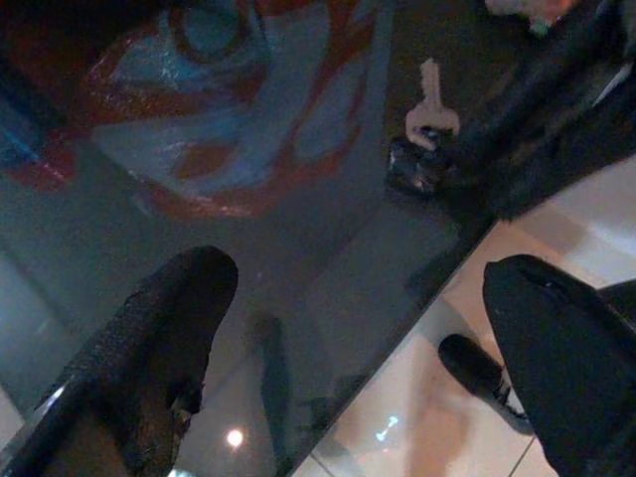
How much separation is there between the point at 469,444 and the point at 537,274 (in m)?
0.64

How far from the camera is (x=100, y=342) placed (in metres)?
0.06

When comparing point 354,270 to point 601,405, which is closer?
point 601,405

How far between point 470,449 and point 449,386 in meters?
0.09

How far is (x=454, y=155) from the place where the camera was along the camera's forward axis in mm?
144

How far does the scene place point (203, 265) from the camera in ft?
0.27

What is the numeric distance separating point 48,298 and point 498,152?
0.575 ft

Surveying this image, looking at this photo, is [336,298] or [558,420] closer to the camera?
[558,420]

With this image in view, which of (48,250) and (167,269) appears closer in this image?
(167,269)

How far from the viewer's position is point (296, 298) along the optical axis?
0.545ft

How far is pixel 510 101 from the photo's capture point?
0.409 feet

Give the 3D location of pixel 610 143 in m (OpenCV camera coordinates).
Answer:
(0.077, -0.026, 0.105)

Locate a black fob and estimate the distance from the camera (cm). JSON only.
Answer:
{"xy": [413, 165], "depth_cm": 15.5}

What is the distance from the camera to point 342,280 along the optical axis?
15.7cm

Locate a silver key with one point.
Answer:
(429,100)

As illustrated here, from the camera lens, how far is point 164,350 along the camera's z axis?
0.07 meters

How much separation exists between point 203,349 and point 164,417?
0.02 metres

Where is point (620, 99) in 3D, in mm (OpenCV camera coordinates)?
(78, -37, 103)

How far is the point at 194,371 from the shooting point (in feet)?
0.26
